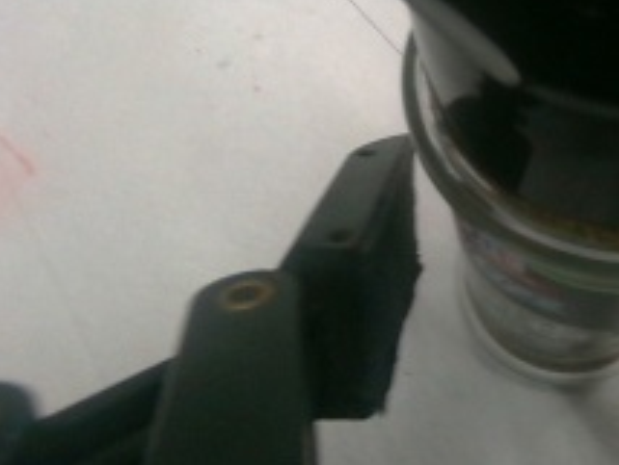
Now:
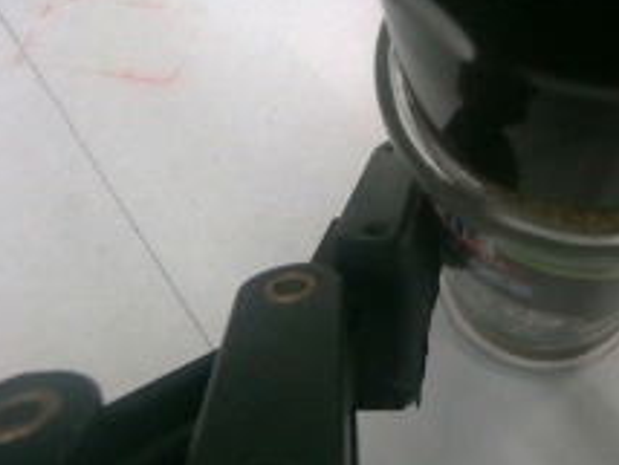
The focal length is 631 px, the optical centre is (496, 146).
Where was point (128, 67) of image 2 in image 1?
out of view
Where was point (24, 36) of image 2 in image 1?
out of view
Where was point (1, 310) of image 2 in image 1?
out of view
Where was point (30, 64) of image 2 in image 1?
out of view
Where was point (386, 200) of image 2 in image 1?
on the gripper
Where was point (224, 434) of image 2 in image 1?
on the gripper
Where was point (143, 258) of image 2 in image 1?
out of view
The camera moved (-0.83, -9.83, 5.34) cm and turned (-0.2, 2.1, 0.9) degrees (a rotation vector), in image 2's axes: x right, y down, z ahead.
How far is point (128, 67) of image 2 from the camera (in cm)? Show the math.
In image 1: out of view, so can't triangulate
Depth by eye: about 15.5 cm
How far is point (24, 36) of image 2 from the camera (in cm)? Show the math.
In image 1: out of view, so can't triangulate
Depth by eye: about 15.9 cm
